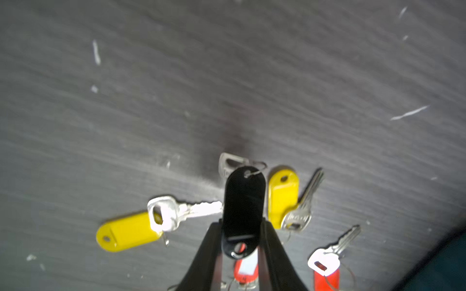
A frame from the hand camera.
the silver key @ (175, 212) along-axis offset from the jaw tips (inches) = 0.8
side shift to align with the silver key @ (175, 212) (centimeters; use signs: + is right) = -4.4
